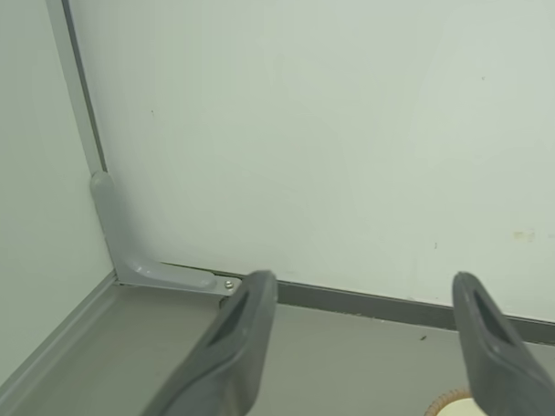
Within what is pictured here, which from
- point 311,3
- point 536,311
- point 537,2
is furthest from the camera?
point 536,311

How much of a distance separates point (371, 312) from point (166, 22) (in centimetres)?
53.4

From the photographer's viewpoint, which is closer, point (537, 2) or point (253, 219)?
point (537, 2)

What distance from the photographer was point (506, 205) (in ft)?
1.977

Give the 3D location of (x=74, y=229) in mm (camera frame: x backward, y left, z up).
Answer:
(-704, 290, -34)

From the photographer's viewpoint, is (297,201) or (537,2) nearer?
(537,2)

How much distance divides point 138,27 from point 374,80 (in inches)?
12.64

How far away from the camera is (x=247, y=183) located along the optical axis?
721 mm

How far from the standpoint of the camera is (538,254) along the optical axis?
24.30 inches

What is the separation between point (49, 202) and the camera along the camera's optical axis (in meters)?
0.656

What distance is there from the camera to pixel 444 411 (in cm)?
44.5

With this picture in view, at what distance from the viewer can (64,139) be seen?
0.673 meters

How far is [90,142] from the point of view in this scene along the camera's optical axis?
2.351 feet

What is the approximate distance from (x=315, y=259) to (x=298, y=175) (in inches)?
5.99

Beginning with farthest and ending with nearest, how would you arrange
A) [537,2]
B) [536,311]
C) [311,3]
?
[536,311], [311,3], [537,2]

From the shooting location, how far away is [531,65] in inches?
20.34

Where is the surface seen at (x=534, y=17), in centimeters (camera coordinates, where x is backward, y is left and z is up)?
(-49.6, -29.5, 22.3)

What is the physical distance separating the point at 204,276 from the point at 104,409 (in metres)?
0.249

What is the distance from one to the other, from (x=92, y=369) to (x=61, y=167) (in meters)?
0.300

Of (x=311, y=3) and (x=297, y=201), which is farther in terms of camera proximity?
(x=297, y=201)

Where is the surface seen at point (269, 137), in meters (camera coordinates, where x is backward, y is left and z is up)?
(-0.673, 0.007, 0.100)

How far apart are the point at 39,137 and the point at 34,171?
44 millimetres

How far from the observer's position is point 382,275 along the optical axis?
725 mm
